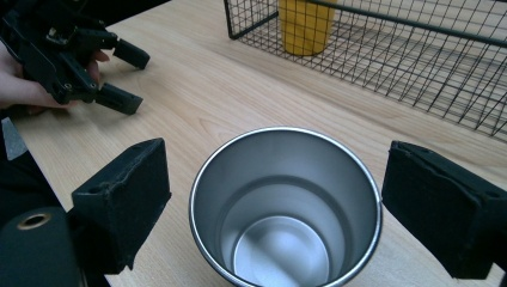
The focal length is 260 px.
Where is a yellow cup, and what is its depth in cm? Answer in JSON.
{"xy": [305, 17], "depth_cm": 29.4}
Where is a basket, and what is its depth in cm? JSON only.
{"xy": [447, 60], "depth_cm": 30.0}
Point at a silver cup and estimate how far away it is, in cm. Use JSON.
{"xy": [286, 206], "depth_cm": 16.4}
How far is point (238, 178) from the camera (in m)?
0.145
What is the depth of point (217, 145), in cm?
24.4
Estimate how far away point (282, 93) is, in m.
0.287
